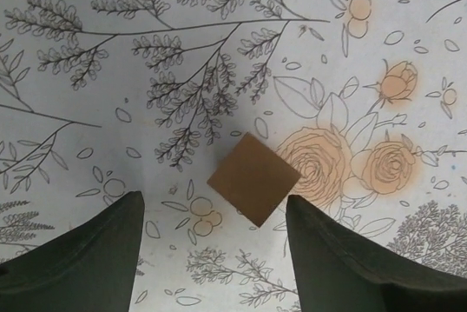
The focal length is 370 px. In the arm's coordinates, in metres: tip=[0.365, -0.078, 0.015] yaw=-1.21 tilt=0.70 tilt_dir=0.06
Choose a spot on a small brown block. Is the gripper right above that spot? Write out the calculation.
Small brown block: at (254, 178)
Going straight down, the gripper lands at: (211, 193)
Error right in the image ≈ 0.015 m
Error up in the image ≈ 0.008 m
Image right, in the arm's axes = (cos(yaw), sin(yaw)) = (cos(-1.21), sin(-1.21)) = (0.353, -0.936)
Image up, in the arm's axes = (-sin(yaw), cos(yaw)) = (0.936, 0.353)
Move = error right * image right + error up * image up = 0.015 * (0.353, -0.936) + 0.008 * (0.936, 0.353) = (0.013, -0.011) m
New position = tip + move = (0.365, -0.078) + (0.013, -0.011) = (0.378, -0.089) m
Length of the move = sqrt(0.013^2 + (-0.011)^2) = 0.017 m
Lined up (within 0.02 m)? 0.017 < 0.02, so yes
